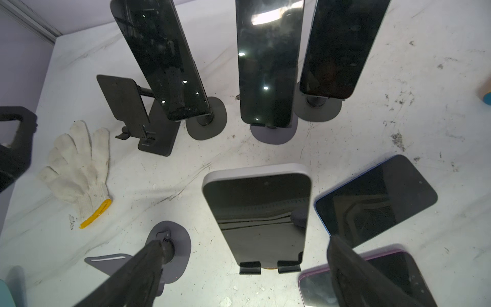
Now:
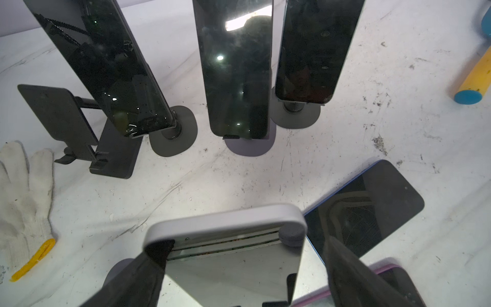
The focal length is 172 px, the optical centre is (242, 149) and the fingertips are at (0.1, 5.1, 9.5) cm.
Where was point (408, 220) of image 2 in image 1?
[419, 211]
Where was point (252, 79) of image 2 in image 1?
[279, 75]
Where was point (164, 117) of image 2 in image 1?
[202, 104]
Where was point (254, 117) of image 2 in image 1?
[280, 108]
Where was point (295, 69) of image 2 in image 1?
[320, 64]
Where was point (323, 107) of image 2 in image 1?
[344, 102]
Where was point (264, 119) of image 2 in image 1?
[288, 109]
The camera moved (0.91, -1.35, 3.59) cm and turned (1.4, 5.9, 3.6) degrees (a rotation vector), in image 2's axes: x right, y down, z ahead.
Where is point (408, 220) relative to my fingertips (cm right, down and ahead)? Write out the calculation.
Match in image 1: (419, 211)
Lens distortion: small
Corrected for the turn = (419, 211) rotated by (-1.4, -5.9, -3.6) degrees = (390, 200)
Disparity in y = 200 - 220 = -20 px
Pixels from centre = 200 - 149 = 51 px
Depth = (focal length * move down - pixels from centre * move ahead) / disparity = (172 * (-1.35) - 51 * 3.59) / (-20) = (-232.2 - 183.09) / (-20) = -415.29 / (-20) = 20.8 cm
Right of the camera ~ 20.1 cm
Down from the camera ~ 8.0 cm
From the fingertips = (right, down, depth) - fingertips = (20.1, 8.0, 20.8) - (0.1, 5.1, 9.5) = (20.0, 2.9, 11.3) cm
Between the fingers? no
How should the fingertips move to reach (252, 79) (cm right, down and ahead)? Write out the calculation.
Match in image 1: (279, 75)
Lens distortion: small
Corrected for the turn = (279, 75) rotated by (-1.4, -5.9, -3.6) degrees = (256, 79)
Disparity in x = 256 - 252 = 4 px, too small to triangulate
Depth by eye ~ 17.6 cm
Right of the camera ~ 1.0 cm
Down from the camera ~ -6.7 cm
From the fingertips = (right, down, depth) - fingertips = (1.0, -6.7, 17.6) - (0.1, 5.1, 9.5) = (0.9, -11.8, 8.1) cm
Between the fingers? no
